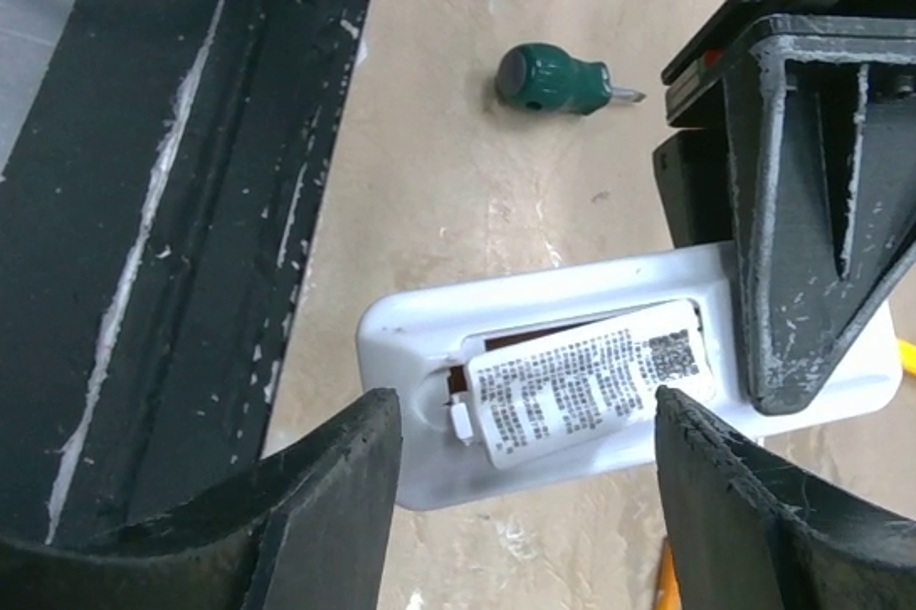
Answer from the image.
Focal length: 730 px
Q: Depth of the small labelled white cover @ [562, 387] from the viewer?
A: 0.16m
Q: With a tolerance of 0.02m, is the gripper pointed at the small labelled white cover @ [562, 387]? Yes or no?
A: yes
